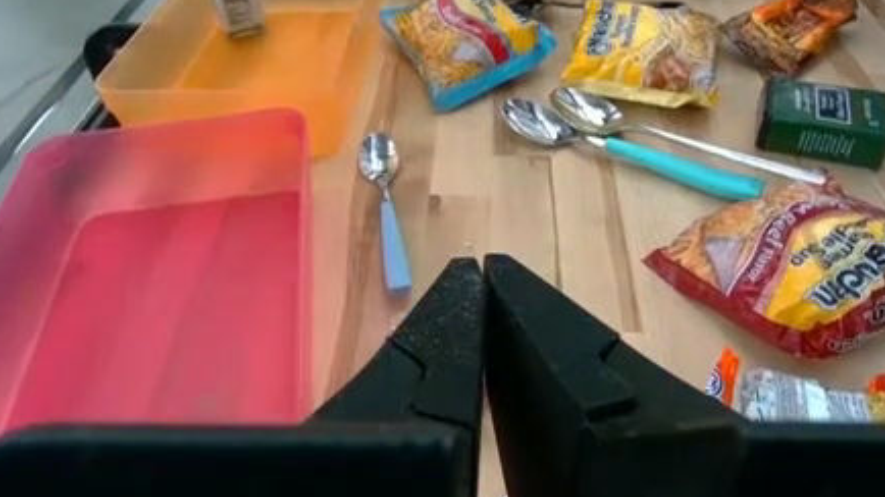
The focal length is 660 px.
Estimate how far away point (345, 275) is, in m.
0.42
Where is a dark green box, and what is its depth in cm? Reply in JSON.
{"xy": [826, 121], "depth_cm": 45.5}
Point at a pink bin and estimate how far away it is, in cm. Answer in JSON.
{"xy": [129, 314], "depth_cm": 41.2}
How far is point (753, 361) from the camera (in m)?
0.35
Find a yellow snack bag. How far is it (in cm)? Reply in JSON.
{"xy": [645, 47], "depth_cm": 53.0}
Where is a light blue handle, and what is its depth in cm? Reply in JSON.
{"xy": [726, 184], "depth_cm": 44.0}
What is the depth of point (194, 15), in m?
0.66
